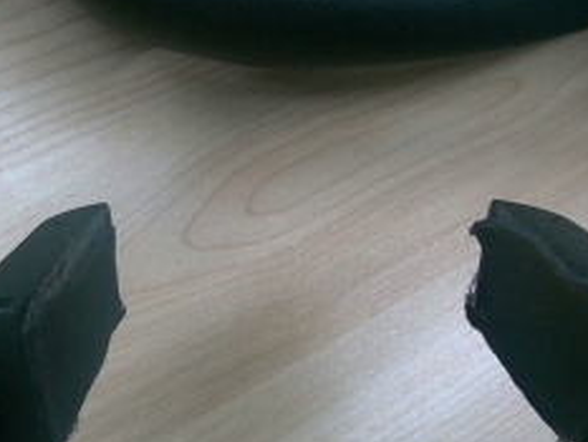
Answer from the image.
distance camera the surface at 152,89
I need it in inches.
~6.9in
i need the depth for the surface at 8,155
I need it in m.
~0.161m
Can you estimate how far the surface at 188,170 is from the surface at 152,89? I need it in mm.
~30mm
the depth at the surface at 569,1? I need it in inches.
~5.1in
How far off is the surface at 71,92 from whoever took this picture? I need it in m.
~0.170m
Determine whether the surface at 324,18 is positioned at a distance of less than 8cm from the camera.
No
